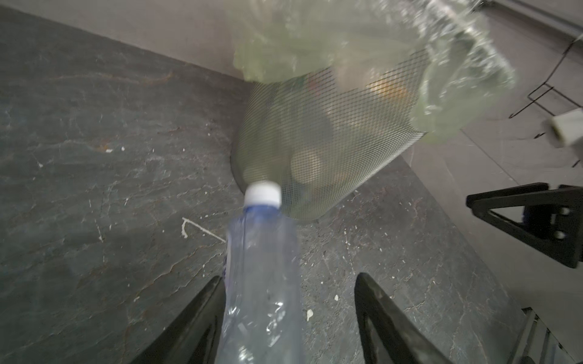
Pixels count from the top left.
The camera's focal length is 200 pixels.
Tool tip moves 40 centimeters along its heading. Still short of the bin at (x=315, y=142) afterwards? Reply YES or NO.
NO
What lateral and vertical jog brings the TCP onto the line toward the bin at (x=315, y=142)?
right by 3.0 centimeters / up by 1.2 centimeters
